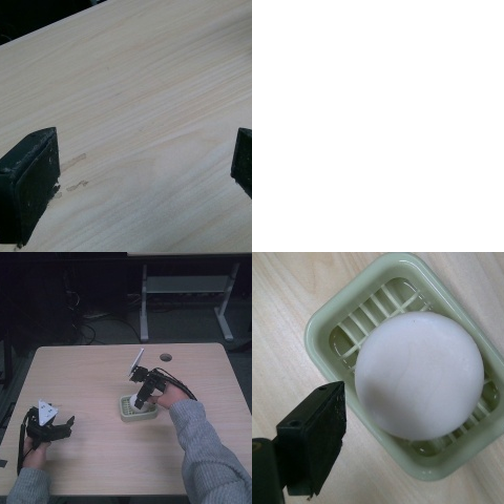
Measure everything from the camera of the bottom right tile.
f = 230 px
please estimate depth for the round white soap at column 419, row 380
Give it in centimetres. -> approximately 10.8 cm
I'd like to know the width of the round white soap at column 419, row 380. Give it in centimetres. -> approximately 6.3 cm
